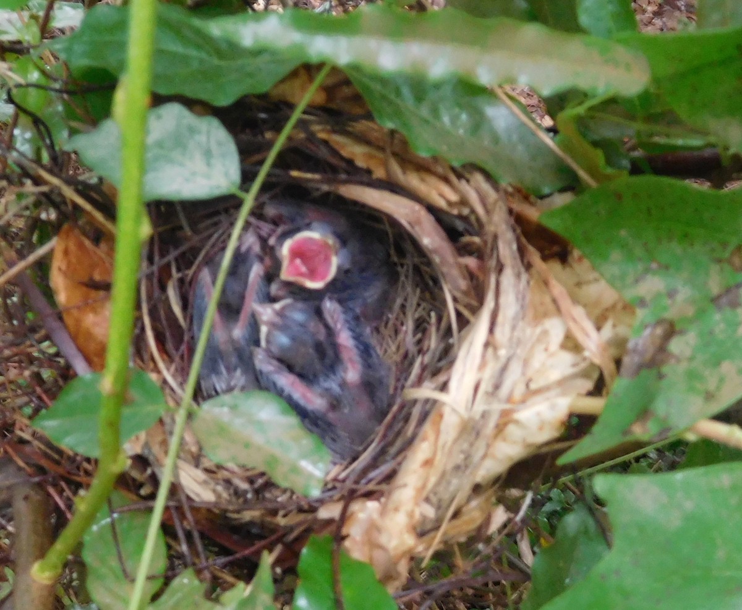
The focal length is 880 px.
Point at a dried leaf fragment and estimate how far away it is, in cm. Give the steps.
Position in the image: (83, 292)
Edges: (73, 225), (96, 370)
Size in pixels = sqrt((96 - 73)^2 + (370 - 225)^2) = 147 px
Real size: about 4.4 cm
Depth = focal length * real size / size in pixels = 880 * 4.4 / 147 = 26.3 cm
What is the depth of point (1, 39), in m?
0.254
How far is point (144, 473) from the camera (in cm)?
26.0
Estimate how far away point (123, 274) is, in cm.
16.8
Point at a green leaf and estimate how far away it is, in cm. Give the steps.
Position in the image: (462, 128)
Edges: (346, 70), (574, 180)
Size in pixels = sqrt((574 - 346)^2 + (180 - 70)^2) = 253 px
Real size: about 6.7 cm
Depth = focal length * real size / size in pixels = 880 * 6.7 / 253 = 23.3 cm
